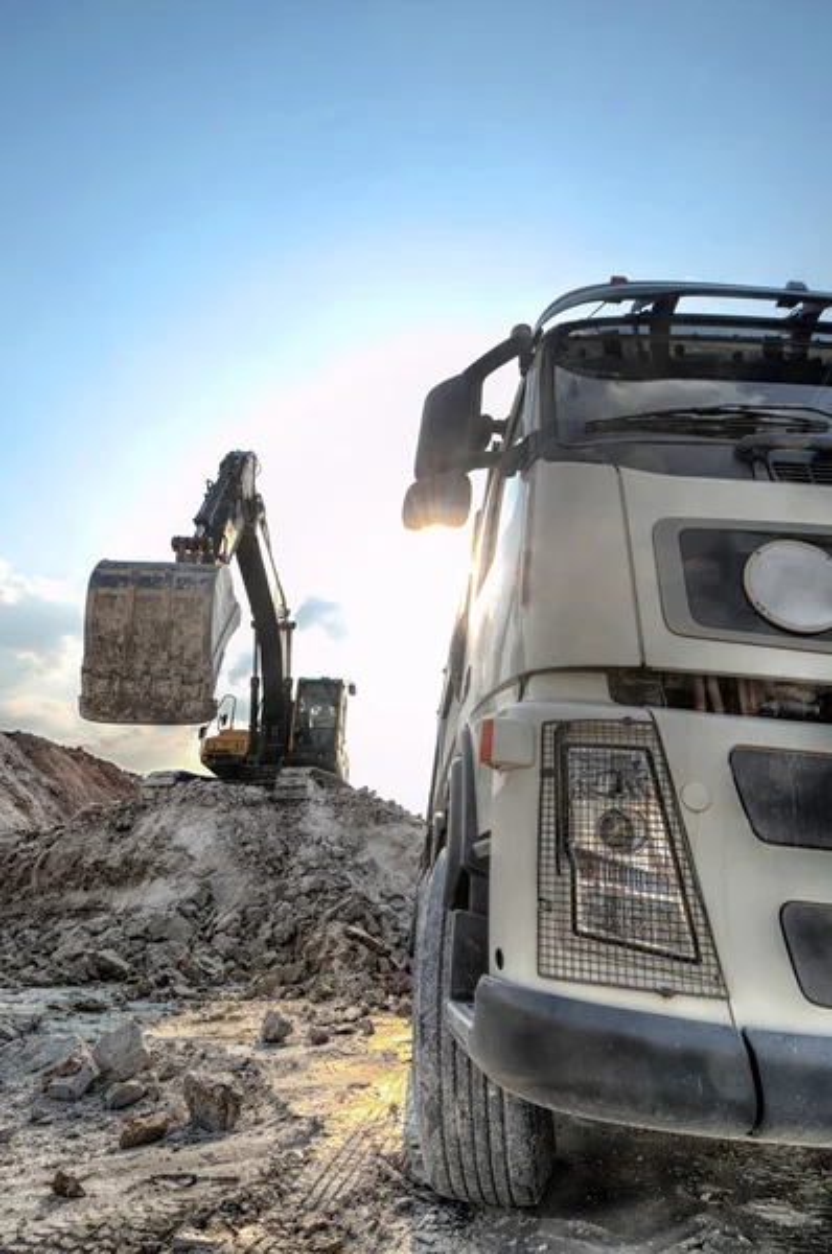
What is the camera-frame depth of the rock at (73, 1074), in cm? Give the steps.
Edges: (43, 1094), (92, 1057)
Real size parallel to the image plane ≈ 29.5 cm
Size in pixels = sqrt((92 - 43)^2 + (1094 - 1057)^2) = 61 px
Focal length ≈ 850 px
Depth = focal length * real size / size in pixels = 850 * 29.5 / 61 = 411.1 cm
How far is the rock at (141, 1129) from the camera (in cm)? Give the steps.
Edges: (118, 1138), (169, 1124)
Real size parallel to the image plane ≈ 20.8 cm
Size in pixels = sqrt((169 - 118)^2 + (1138 - 1124)^2) = 53 px
Depth = focal length * real size / size in pixels = 850 * 20.8 / 53 = 333.6 cm
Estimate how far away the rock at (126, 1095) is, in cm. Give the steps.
Edges: (104, 1100), (147, 1089)
Real size parallel to the image plane ≈ 20.2 cm
Size in pixels = sqrt((147 - 104)^2 + (1100 - 1089)^2) = 44 px
Depth = focal length * real size / size in pixels = 850 * 20.2 / 44 = 390.2 cm
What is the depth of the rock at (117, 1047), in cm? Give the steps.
Edges: (112, 1028), (129, 1079)
Real size parallel to the image plane ≈ 26.5 cm
Size in pixels = sqrt((129 - 112)^2 + (1079 - 1028)^2) = 54 px
Depth = focal length * real size / size in pixels = 850 * 26.5 / 54 = 417.1 cm
